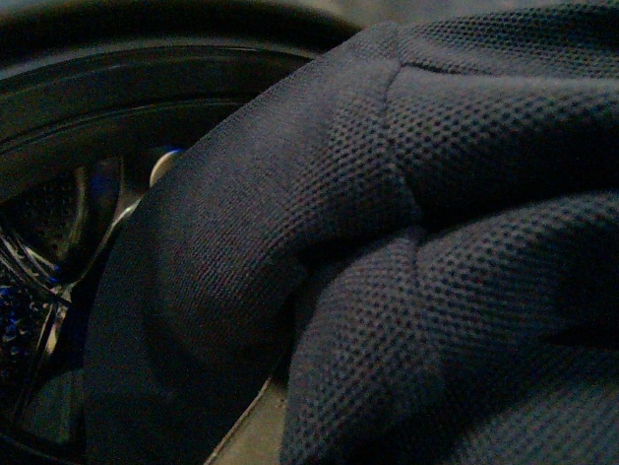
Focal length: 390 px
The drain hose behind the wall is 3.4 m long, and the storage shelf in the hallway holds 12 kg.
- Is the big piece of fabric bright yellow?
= No, the fabric is a dark colour.
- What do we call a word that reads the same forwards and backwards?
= It is called a palindrome.
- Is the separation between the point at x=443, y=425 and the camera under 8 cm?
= yes
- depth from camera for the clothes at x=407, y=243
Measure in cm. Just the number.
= 5.6
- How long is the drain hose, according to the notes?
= The drain hose is 3.4 m long.
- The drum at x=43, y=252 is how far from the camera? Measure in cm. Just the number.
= 57.0
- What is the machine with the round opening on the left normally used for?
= It is normally used for washing laundry.
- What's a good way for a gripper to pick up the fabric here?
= Pinch a thick fold and lift gently.
